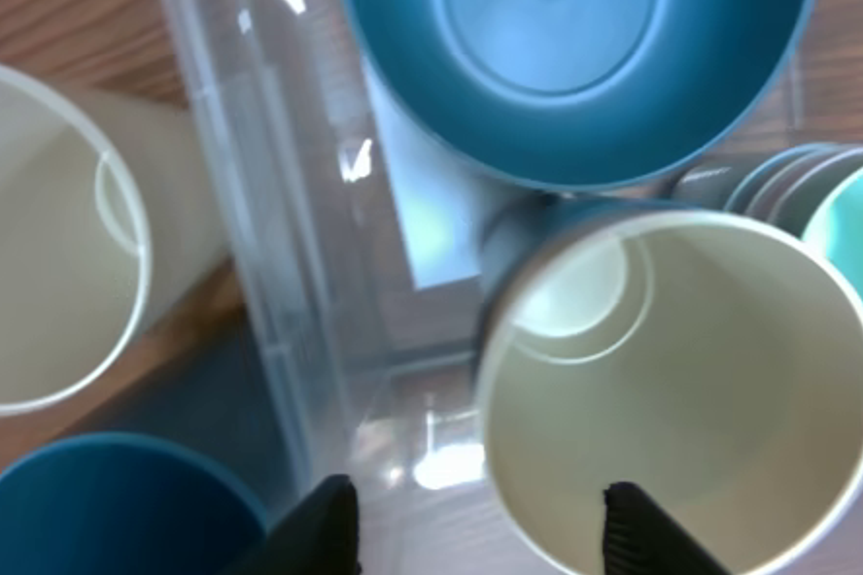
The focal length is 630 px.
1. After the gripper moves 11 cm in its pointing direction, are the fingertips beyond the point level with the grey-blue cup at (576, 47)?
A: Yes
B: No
B
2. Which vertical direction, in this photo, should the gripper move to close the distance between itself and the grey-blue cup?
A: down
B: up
B
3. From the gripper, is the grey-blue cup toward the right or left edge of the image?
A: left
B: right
B
